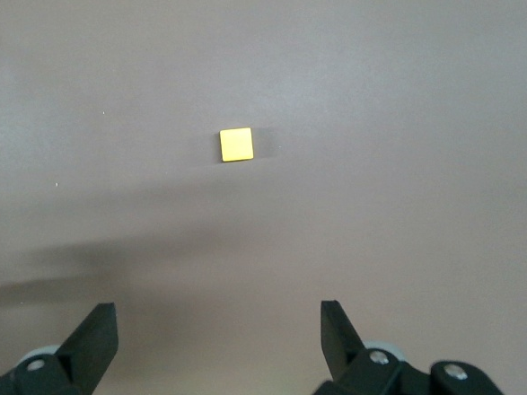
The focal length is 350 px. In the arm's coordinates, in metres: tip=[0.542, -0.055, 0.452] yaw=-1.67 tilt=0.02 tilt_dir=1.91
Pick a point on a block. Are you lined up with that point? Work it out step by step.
Block: at (237, 144)
Spot straight below the gripper: (237, 182)
Error right in the picture ≈ 0.001 m
Error up in the picture ≈ 0.069 m
Picture right, in the arm's axes = (cos(yaw), sin(yaw)) = (cos(-1.67), sin(-1.67)) = (-0.099, -0.995)
Picture up, in the arm's axes = (-sin(yaw), cos(yaw)) = (0.995, -0.099)
Move = error right * picture right + error up * picture up = 0.001 * (-0.099, -0.995) + 0.069 * (0.995, -0.099) = (0.069, -0.008) m
New position = tip + move = (0.542, -0.055) + (0.069, -0.008) = (0.611, -0.063) m
Length of the move = sqrt(0.069^2 + (-0.008)^2) = 0.069 m
Lined up (within 0.02 m)? 0.069 >= 0.02, so no
